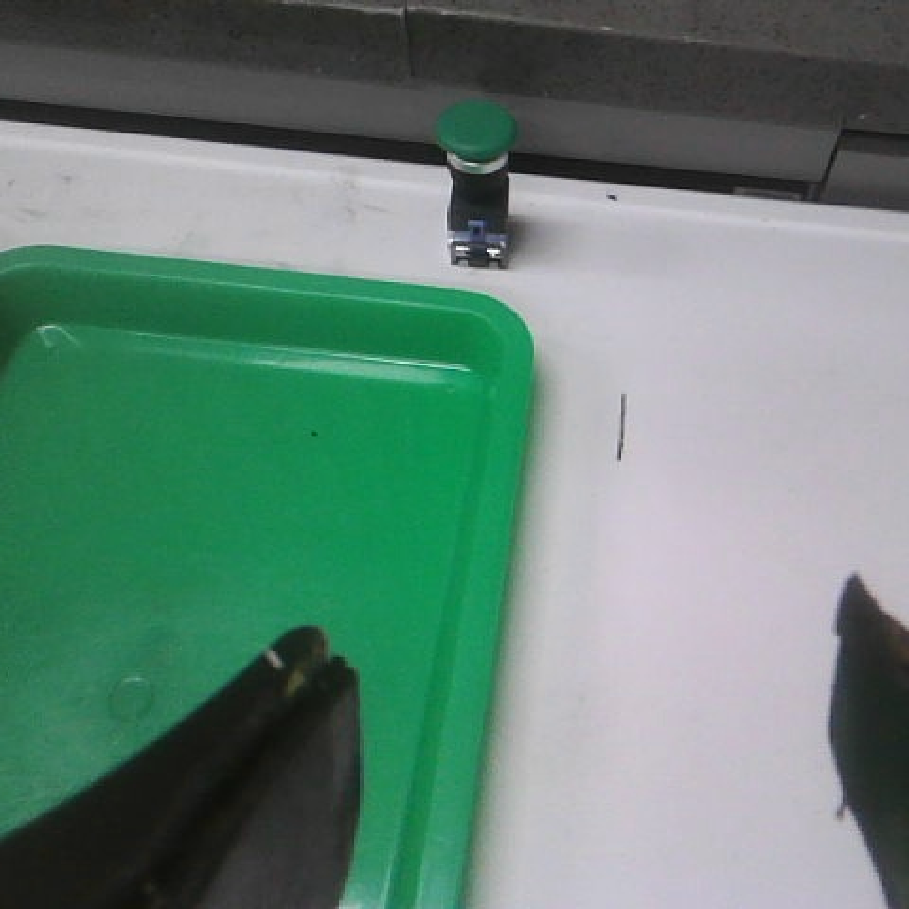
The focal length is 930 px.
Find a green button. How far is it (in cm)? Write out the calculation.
Pixel: (476, 131)
Endpoints: (436, 131), (516, 131)
Size in pixels = 516 - 436 = 80 px
Physical size ≈ 3.7 cm
Depth = focal length · physical size / size in pixels = 930 · 3.7 / 80 = 43.0 cm
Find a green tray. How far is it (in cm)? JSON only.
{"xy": [224, 455], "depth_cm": 40.6}
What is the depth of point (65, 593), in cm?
36.5
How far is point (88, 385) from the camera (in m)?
0.423
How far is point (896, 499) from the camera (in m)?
0.420
